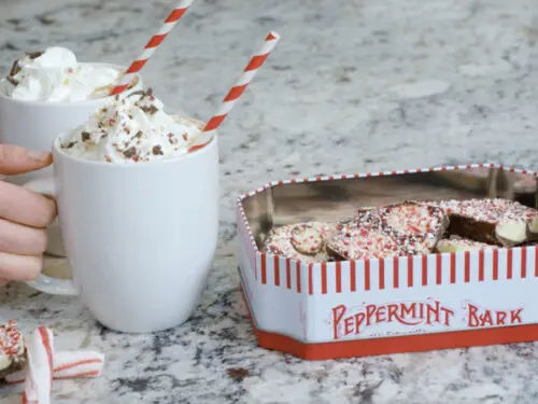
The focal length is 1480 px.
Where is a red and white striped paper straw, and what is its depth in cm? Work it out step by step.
Position in the image: (236, 91)
Endpoints: (193, 151), (277, 33)
Size in pixels = sqrt((277 - 193)^2 + (151 - 33)^2) = 145 px
Physical size: about 8.1 cm
Depth = focal length * physical size / size in pixels = 1480 * 8.1 / 145 = 82.7 cm
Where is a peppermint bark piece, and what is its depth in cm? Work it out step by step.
Position in the image: (390, 232)
Endpoints: (327, 245), (447, 221)
Size in pixels = sqrt((447 - 327)^2 + (245 - 221)^2) = 122 px
Physical size: about 7.1 cm
Depth = focal length * physical size / size in pixels = 1480 * 7.1 / 122 = 86.1 cm
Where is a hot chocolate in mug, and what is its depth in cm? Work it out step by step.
Position in the image: (135, 236)
Endpoints: (128, 163), (145, 331)
Size in pixels = sqrt((145 - 128)^2 + (331 - 163)^2) = 169 px
Physical size: about 9.5 cm
Depth = focal length * physical size / size in pixels = 1480 * 9.5 / 169 = 83.2 cm
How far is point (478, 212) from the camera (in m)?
0.890
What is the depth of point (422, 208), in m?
0.892
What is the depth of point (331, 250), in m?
0.845
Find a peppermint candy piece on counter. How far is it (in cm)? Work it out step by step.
Position in the image: (69, 366)
Endpoints: (5, 378), (103, 360)
Size in pixels = sqrt((103 - 5)^2 + (378 - 360)^2) = 100 px
Physical size: about 5.5 cm
Depth = focal length * physical size / size in pixels = 1480 * 5.5 / 100 = 81.4 cm
